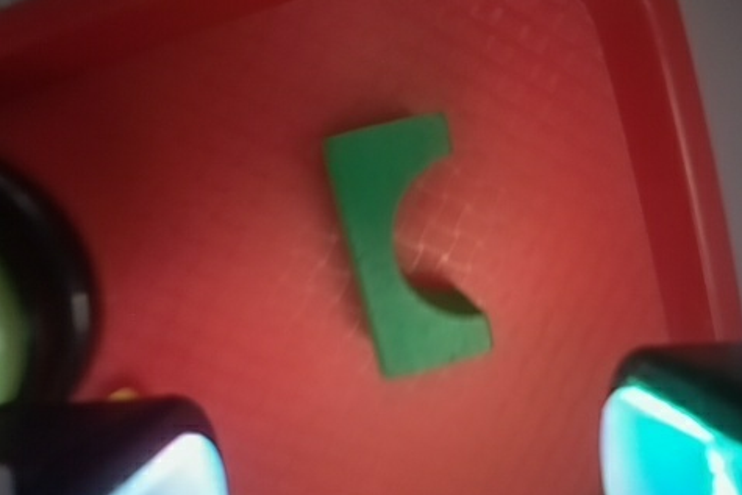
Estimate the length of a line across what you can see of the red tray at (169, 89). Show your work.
Physical size ≈ 18.7 cm
Opposite edges: (94, 359), (709, 154)
Size in the image = √((709 − 94)² + (359 − 154)²) = 648 px
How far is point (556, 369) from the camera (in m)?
0.172
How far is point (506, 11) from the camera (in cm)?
14.9
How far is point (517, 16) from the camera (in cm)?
15.0
